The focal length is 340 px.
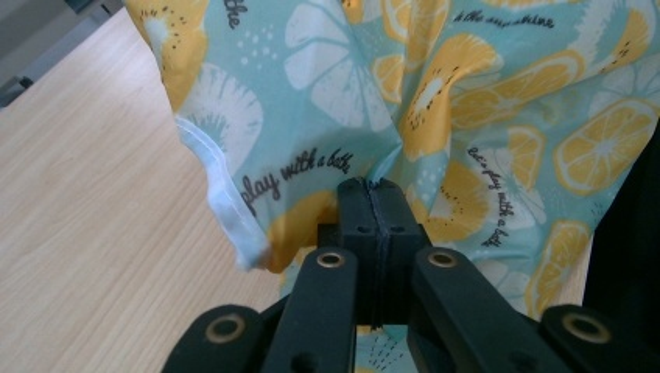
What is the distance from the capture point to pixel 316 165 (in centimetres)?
9.0

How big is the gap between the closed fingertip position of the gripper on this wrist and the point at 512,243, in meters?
0.084

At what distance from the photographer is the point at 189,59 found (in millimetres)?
89

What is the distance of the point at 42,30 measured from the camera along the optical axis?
114.5 centimetres

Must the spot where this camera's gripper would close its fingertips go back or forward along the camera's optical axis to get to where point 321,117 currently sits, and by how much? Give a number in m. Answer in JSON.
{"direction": "back", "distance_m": 0.030}

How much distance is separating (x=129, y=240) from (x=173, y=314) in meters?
0.078

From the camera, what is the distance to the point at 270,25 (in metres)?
0.082

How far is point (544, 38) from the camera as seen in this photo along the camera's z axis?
4.98 inches

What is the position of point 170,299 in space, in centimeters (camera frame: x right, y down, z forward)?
(-10.3, 7.3, 21.7)

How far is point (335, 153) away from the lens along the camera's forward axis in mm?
91

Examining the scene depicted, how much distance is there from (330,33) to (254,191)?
43 mm

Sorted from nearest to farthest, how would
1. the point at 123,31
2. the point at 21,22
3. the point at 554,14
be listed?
1. the point at 554,14
2. the point at 123,31
3. the point at 21,22

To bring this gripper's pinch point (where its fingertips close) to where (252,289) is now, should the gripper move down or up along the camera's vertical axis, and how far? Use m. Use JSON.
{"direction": "down", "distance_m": 0.056}

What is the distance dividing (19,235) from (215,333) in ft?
1.106

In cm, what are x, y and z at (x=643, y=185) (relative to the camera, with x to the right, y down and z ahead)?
(23.3, -0.1, 24.9)

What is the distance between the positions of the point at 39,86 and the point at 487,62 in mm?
527

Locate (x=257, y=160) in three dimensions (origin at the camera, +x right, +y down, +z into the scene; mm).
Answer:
(-18, -7, 85)

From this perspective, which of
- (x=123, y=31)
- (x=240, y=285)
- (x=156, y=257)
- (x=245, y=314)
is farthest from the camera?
(x=123, y=31)

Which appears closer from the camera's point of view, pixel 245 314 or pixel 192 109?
pixel 245 314

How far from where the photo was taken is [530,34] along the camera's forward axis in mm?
126

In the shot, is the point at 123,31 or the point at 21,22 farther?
the point at 21,22

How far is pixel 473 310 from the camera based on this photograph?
5.6 cm

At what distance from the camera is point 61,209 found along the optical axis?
0.291 metres

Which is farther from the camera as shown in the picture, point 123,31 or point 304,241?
point 123,31

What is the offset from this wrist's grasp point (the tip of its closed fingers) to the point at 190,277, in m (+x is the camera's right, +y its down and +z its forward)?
(-0.102, 0.052, 0.109)
